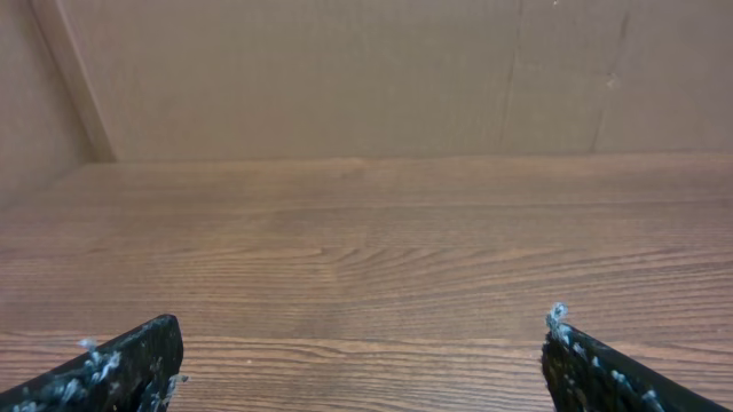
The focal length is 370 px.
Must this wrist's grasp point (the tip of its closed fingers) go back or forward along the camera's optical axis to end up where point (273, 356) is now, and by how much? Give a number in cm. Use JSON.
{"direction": "forward", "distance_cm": 19.4}

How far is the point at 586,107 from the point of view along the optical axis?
56.2 cm

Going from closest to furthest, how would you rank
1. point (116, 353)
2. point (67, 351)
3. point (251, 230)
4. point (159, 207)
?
point (116, 353) → point (67, 351) → point (251, 230) → point (159, 207)

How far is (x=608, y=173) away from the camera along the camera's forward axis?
0.512 meters

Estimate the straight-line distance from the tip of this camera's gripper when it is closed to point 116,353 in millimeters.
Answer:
54

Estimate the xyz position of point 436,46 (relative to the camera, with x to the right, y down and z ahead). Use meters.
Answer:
(0.099, -0.231, 0.535)

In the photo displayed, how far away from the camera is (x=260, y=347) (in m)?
0.298

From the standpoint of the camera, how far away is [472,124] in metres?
0.587

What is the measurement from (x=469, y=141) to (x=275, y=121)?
0.316 m

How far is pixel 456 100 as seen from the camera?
1.872ft

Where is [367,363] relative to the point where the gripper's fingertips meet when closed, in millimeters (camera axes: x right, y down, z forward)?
(0, 84, 184)

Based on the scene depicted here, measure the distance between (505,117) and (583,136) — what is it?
0.425 feet

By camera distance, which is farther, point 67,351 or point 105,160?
point 105,160

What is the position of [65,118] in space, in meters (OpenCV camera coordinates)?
(-0.518, -0.151, 0.631)

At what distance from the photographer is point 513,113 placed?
57.4 centimetres

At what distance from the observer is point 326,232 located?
0.431 m

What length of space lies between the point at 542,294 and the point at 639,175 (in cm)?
30.1

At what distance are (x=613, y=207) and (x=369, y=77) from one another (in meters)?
0.372

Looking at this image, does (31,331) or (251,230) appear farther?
(251,230)

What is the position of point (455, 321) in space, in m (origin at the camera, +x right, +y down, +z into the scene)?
(0.072, 0.095, 0.308)

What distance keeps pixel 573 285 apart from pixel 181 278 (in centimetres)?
37.8

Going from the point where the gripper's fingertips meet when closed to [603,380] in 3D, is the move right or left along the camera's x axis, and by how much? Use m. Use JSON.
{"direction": "right", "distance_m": 0.047}

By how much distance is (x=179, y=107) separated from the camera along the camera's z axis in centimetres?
60.8

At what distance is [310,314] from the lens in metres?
0.324

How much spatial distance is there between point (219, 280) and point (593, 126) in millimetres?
576

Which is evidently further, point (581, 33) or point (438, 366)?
point (581, 33)

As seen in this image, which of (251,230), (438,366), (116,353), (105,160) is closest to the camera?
(116,353)
